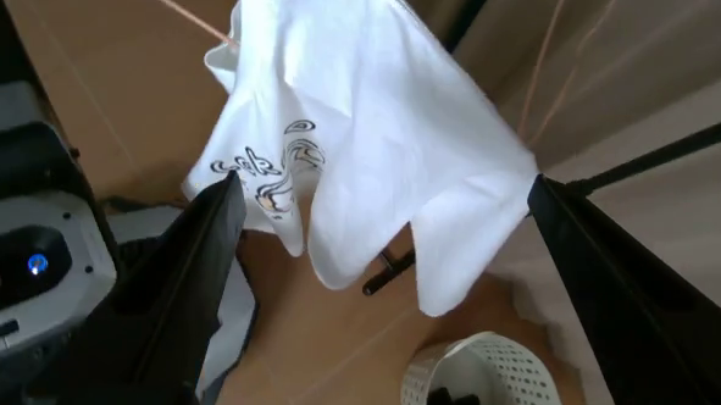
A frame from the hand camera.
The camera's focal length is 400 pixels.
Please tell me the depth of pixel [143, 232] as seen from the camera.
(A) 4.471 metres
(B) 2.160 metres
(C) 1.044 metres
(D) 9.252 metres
C

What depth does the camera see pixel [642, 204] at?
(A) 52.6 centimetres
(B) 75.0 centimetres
B

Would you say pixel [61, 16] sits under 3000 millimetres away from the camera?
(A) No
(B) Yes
B

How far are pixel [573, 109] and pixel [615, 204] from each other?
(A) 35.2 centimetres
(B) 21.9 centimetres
B

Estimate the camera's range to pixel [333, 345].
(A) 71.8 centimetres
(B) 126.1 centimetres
B

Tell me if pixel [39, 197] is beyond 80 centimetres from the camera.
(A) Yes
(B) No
B

